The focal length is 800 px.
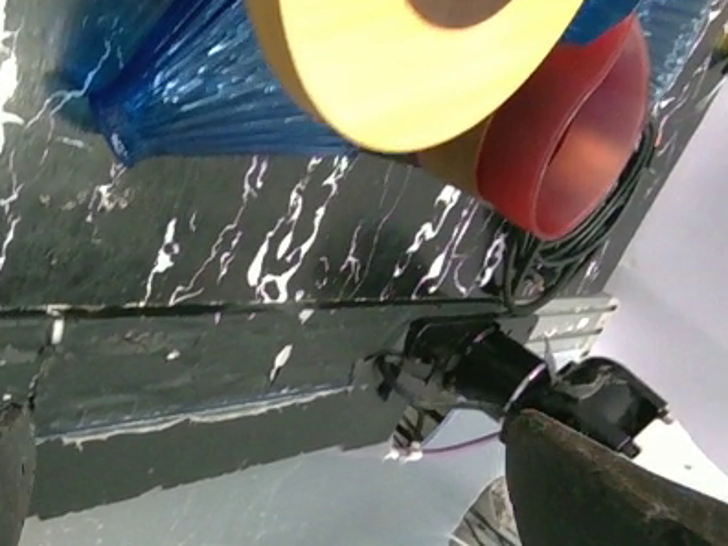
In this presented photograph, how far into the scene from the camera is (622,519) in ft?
0.332

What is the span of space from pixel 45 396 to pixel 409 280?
0.263m

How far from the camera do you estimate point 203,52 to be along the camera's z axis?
0.285 m

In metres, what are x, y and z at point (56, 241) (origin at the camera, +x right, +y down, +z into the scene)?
(-0.124, -0.013, 0.310)

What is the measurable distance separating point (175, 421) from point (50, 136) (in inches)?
7.49

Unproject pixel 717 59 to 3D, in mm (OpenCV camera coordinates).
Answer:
(310, -187, 748)

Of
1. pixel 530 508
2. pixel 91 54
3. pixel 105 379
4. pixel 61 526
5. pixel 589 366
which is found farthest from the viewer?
pixel 589 366

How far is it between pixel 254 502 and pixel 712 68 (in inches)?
21.70

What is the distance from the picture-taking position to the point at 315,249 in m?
0.443

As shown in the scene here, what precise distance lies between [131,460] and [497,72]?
0.987 feet

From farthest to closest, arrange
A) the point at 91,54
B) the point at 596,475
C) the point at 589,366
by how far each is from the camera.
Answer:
the point at 589,366, the point at 91,54, the point at 596,475

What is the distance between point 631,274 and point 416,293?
399mm

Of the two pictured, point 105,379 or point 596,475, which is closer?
point 596,475

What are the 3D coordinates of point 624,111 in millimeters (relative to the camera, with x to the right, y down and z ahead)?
(102, -64, 332)

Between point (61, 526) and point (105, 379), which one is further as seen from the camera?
point (61, 526)

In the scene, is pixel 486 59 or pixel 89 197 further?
pixel 89 197

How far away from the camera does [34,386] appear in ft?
1.118

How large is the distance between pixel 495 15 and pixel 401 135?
36 millimetres

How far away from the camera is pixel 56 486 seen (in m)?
0.379

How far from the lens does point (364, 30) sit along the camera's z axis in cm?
16.6

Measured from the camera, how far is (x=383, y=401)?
0.603 metres

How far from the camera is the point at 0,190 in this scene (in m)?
0.280

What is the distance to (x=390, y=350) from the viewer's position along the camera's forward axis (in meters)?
0.575
